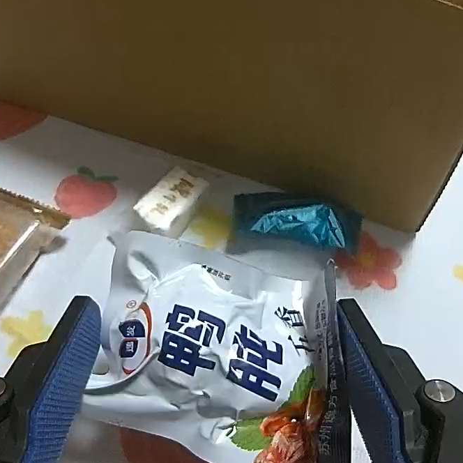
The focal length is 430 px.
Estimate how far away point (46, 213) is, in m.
0.196
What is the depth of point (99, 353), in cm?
11.2
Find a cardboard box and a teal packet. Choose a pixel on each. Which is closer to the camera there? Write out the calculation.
Cardboard box: pixel (292, 43), depth ≈ 16.3 cm
Teal packet: pixel (303, 219), depth ≈ 19.1 cm
Compare the depths: 16.3 < 19.1
Closer to the camera: cardboard box
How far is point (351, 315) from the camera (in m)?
0.105
